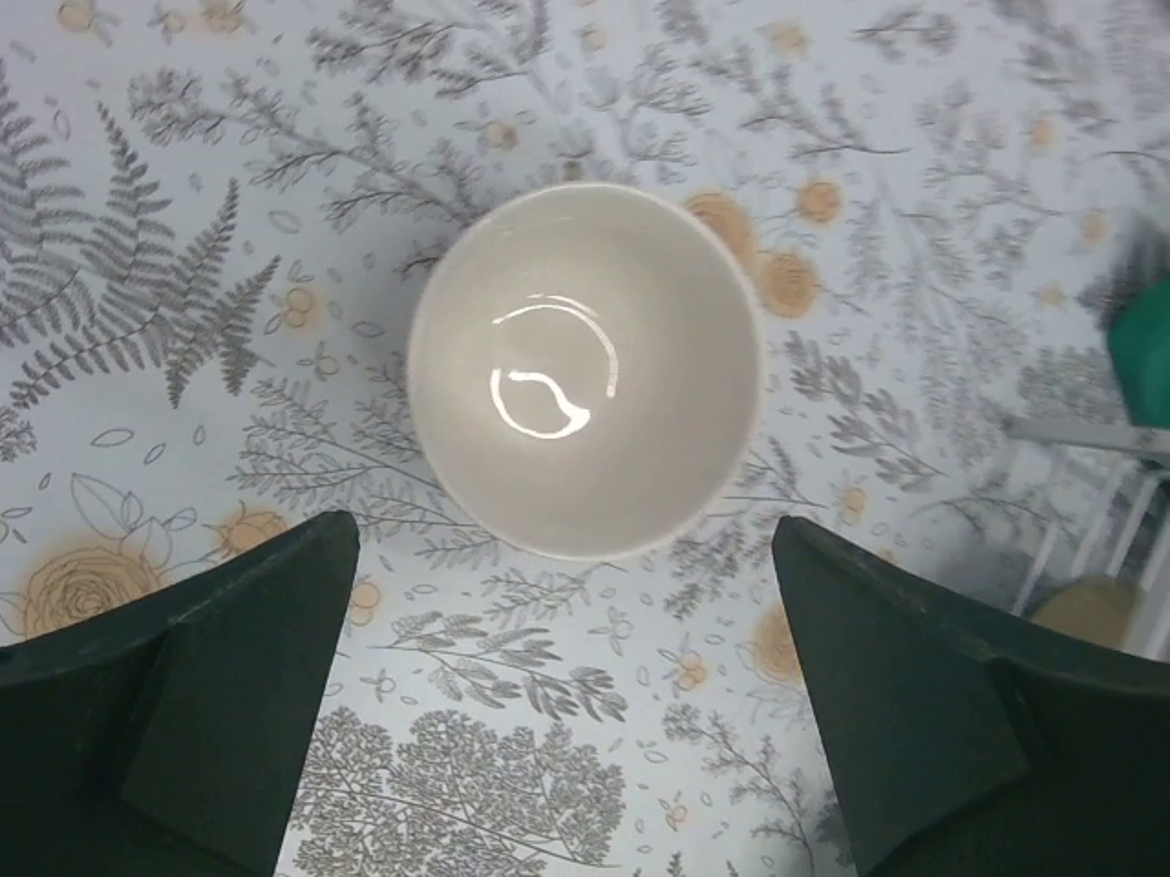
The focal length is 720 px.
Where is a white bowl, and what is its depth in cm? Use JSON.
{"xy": [587, 357], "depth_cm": 28.4}
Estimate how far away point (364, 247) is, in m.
0.254
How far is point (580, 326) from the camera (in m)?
0.281
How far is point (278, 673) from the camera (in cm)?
11.2
